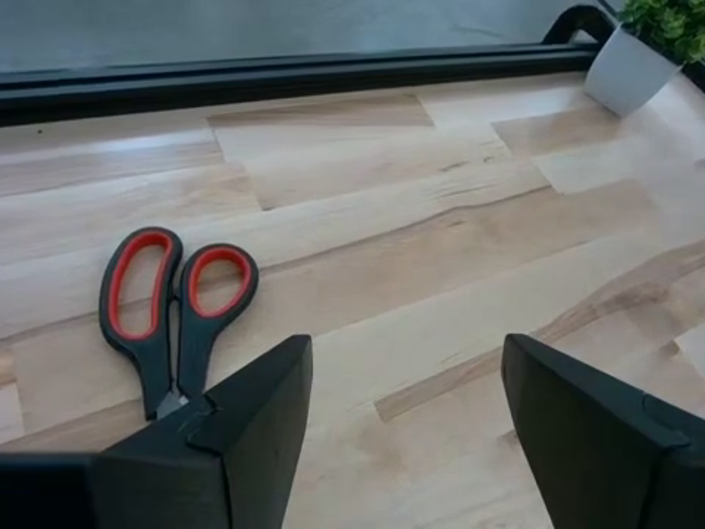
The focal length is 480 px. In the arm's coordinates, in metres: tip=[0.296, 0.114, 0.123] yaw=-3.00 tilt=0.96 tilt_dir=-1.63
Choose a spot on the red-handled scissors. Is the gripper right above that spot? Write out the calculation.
Red-handled scissors: at (144, 346)
Where the gripper would land: (309, 468)
Offset right in the image ≈ -0.083 m
Offset up in the image ≈ 0.047 m
Image right, in the arm's axes = (cos(yaw), sin(yaw)) = (cos(-3.00), sin(-3.00)) = (-0.990, -0.141)
Image up, in the arm's axes = (-sin(yaw), cos(yaw)) = (0.141, -0.990)
Move = offset right * image right + offset up * image up = -0.083 * (-0.990, -0.141) + 0.047 * (0.141, -0.990) = (0.089, -0.035) m
Goal = tip + move = (0.296, 0.114) + (0.089, -0.035) = (0.385, 0.079) m
Length of the move = sqrt(0.089^2 + (-0.035)^2) = 0.096 m
Lined up (within 0.02 m)? 0.096 >= 0.02, so no
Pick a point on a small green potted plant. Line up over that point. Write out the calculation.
Small green potted plant: at (673, 30)
Where the gripper would land: (309, 468)
Offset right in the image ≈ 0.270 m
Offset up in the image ≈ 0.344 m
Image right, in the arm's axes = (cos(yaw), sin(yaw)) = (cos(-3.00), sin(-3.00)) = (-0.990, -0.141)
Image up, in the arm's axes = (-sin(yaw), cos(yaw)) = (0.141, -0.990)
Move = offset right * image right + offset up * image up = 0.270 * (-0.990, -0.141) + 0.344 * (0.141, -0.990) = (-0.219, -0.379) m
Goal = tip + move = (0.296, 0.114) + (-0.219, -0.379) = (0.077, -0.265) m
Length of the move = sqrt((-0.219)^2 + (-0.379)^2) = 0.438 m
Lined up already (within 0.02 m)? 0.438 >= 0.02, so no
